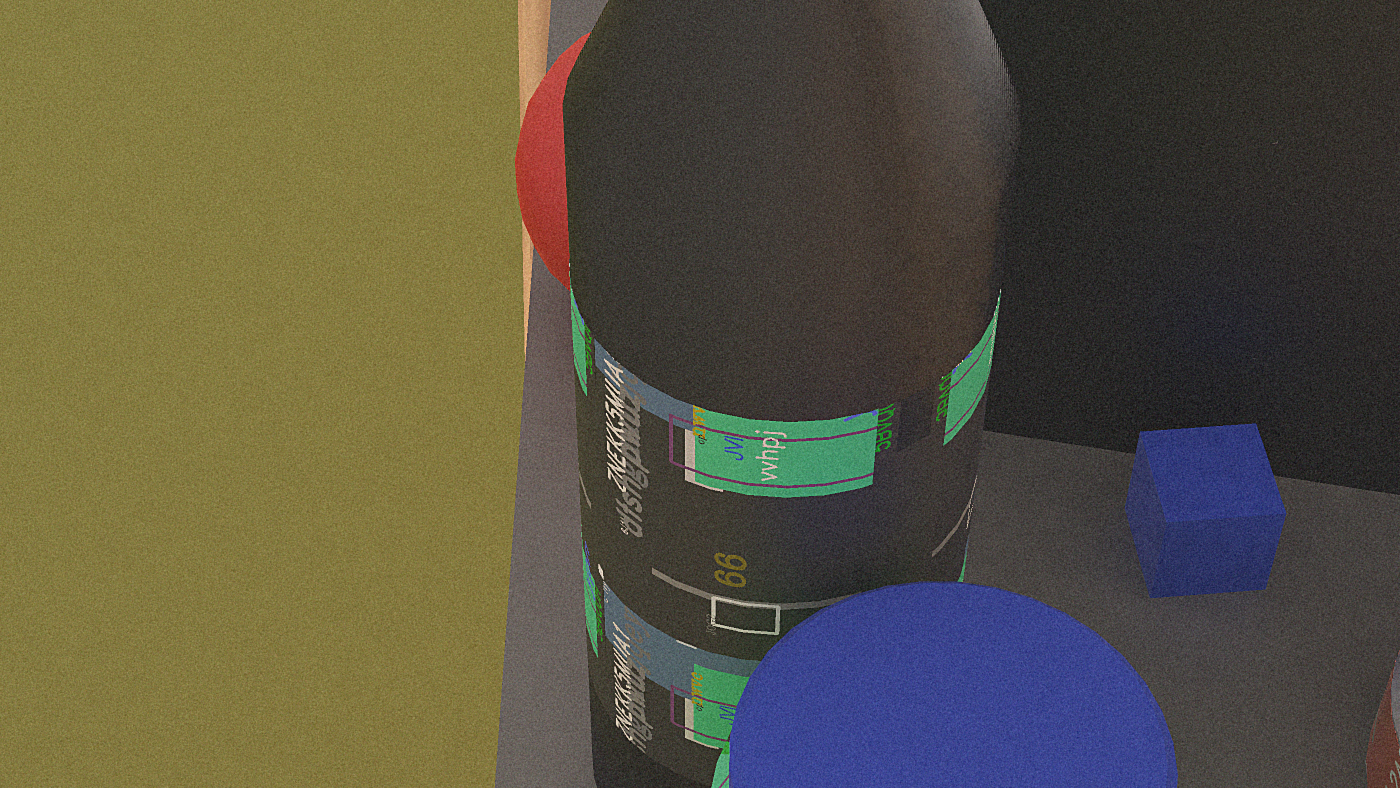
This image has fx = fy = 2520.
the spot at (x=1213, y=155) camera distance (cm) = 54
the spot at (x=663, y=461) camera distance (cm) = 43
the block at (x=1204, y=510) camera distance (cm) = 57
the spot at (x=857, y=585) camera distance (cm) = 45
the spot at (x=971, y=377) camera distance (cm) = 43
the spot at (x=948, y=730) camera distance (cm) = 42
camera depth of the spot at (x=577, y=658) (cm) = 57
